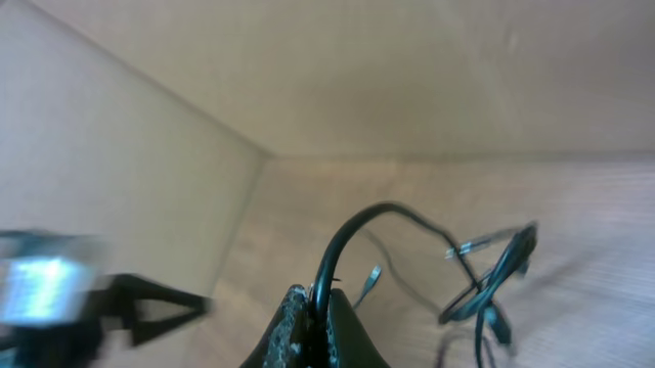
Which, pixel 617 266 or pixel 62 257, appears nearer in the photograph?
pixel 62 257

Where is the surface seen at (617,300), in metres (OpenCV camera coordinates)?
(0.314, 0.126, 0.352)

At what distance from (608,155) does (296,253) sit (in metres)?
0.57

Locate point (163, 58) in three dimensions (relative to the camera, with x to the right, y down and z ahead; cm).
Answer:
(-30.0, -23.0, 61.2)

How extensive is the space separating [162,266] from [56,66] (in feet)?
1.71

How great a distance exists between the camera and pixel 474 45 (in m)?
0.32

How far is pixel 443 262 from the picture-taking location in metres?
0.50

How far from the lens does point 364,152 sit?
2.209ft

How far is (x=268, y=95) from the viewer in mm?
589

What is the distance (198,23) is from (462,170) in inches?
18.05

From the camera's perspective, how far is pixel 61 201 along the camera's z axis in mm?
730

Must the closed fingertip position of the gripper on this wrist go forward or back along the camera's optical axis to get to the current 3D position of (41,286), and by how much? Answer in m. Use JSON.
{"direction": "forward", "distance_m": 0.096}

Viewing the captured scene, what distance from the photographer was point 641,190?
37.7 centimetres

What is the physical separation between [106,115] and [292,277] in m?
0.58

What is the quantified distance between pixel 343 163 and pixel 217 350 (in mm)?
539

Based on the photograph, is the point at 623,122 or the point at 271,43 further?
the point at 271,43

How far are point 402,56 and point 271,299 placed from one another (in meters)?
0.58

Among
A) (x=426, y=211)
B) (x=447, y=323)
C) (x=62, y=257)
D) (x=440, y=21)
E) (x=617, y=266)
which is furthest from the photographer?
(x=426, y=211)

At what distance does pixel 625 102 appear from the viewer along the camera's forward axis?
316 millimetres

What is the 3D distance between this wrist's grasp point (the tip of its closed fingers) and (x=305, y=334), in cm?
2.8

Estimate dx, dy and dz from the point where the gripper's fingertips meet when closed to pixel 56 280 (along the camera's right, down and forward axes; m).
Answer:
(-0.158, 0.023, 0.099)

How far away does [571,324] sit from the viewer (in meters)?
0.37

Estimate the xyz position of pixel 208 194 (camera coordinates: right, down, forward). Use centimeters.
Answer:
(-33.1, 3.5, 94.5)

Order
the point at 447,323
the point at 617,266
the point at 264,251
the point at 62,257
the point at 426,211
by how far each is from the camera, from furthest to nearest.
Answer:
1. the point at 264,251
2. the point at 426,211
3. the point at 447,323
4. the point at 617,266
5. the point at 62,257

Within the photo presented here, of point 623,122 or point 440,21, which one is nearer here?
point 440,21

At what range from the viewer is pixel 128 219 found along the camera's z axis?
0.82 meters

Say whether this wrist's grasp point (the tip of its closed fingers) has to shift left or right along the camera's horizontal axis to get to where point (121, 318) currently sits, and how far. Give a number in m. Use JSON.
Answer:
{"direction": "left", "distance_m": 0.171}
